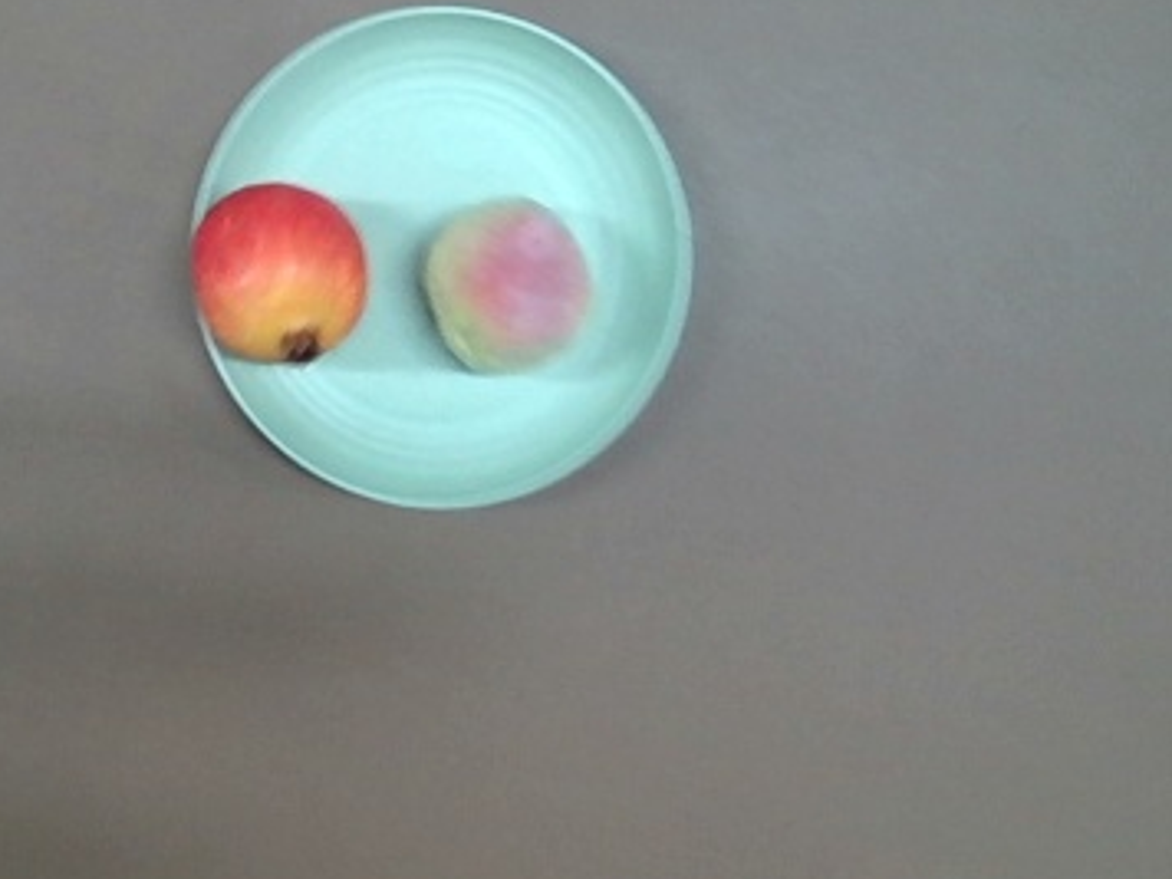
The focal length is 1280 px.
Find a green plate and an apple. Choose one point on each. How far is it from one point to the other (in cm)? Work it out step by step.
Green plate: at (419, 116), depth ≈ 58.4 cm
Apple: at (274, 248), depth ≈ 51.0 cm
Offset across the image ≈ 9.3 cm
Depth offset = 58.4 − 51.0 = 7.4 cm
Straight-line distance = √(offset across the image² + depth offset²) = √(9.3² + 7.4²) = 11.9 cm
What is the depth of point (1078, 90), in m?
0.570
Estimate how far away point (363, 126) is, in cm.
58.6
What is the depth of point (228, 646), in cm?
63.1
